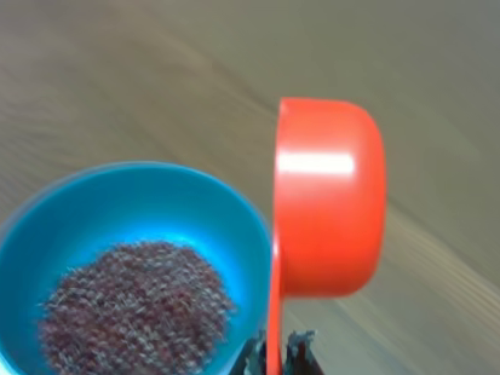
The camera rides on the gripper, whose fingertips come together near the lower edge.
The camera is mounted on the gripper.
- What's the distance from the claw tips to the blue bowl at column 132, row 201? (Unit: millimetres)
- approximately 241mm
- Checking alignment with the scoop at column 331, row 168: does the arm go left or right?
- right
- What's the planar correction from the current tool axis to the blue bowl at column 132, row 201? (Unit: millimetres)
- 119mm left, 43mm down
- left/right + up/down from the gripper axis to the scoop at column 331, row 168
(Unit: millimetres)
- 11mm right, 41mm up
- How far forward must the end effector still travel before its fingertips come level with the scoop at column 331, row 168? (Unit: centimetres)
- approximately 2.1cm
